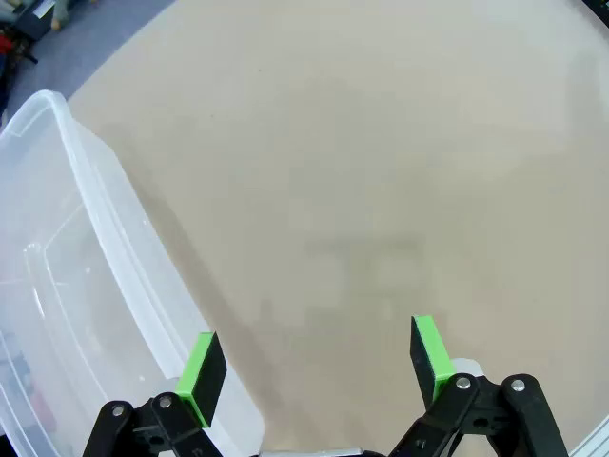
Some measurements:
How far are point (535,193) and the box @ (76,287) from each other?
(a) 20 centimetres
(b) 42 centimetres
b
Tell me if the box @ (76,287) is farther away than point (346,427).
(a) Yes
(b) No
a
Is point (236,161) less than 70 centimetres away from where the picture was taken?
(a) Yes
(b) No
a
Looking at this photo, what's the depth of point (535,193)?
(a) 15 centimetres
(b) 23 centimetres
b
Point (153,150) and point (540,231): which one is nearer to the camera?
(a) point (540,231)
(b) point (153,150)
a
